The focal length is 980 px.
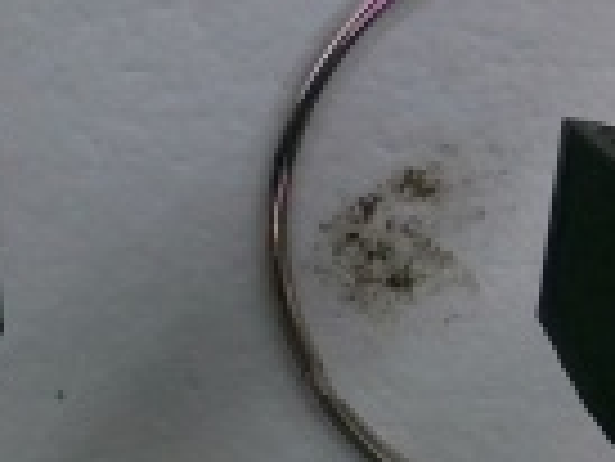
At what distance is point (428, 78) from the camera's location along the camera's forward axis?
0.444 ft

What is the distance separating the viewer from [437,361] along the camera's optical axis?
0.145m

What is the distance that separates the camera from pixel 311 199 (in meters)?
0.137

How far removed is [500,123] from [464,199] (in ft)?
0.038

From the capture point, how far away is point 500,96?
5.39 inches

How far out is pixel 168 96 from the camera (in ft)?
0.432

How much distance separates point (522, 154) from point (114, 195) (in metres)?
0.057

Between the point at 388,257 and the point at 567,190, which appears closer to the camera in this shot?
the point at 567,190

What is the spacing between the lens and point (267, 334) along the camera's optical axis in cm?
14.1

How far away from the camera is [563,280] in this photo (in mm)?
103

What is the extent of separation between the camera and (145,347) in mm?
140

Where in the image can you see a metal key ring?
(397, 275)

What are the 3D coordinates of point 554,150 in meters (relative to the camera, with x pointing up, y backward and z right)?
(0.011, -0.140, 0.033)

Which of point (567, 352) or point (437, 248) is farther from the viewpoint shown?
point (437, 248)

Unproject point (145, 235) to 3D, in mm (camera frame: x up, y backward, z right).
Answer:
(-1, -136, -23)

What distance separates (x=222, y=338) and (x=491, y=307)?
38 mm

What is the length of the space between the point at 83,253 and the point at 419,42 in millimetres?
55
